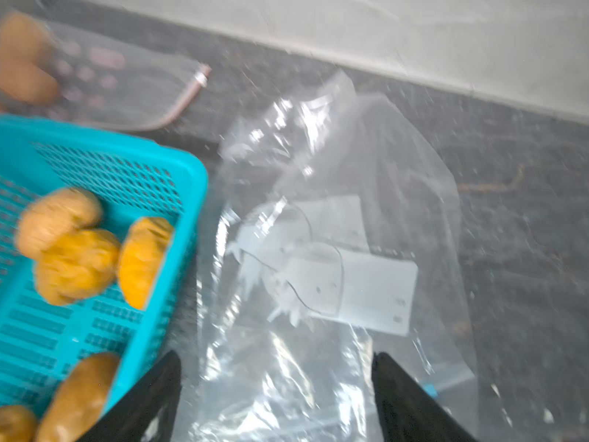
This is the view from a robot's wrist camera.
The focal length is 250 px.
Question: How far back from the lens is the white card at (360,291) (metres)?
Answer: The camera is 0.288 m from the white card at (360,291).

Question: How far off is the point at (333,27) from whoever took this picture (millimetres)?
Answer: Maybe 410 mm.

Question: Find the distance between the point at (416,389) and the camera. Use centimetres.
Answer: It's roughly 7.4 cm from the lens.

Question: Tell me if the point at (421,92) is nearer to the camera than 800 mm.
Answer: yes

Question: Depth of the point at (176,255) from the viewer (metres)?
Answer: It's 0.186 m away.

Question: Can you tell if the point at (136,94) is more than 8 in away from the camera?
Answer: yes

